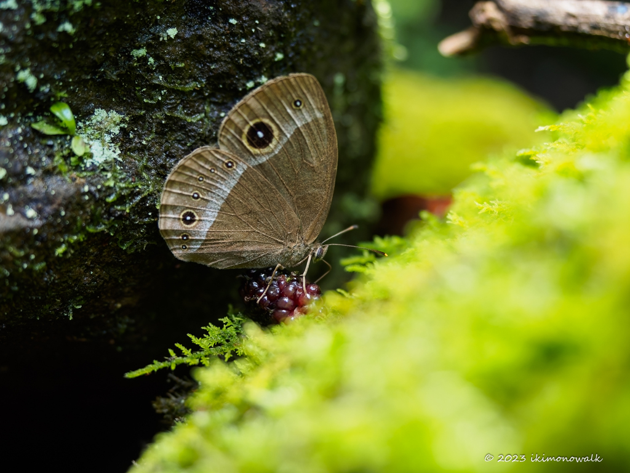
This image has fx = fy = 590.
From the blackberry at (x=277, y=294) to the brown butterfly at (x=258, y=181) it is 2.0 centimetres.
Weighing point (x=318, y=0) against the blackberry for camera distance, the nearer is the blackberry.
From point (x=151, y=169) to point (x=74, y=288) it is 2.2 centimetres.
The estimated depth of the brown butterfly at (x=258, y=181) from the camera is 9.9 centimetres.
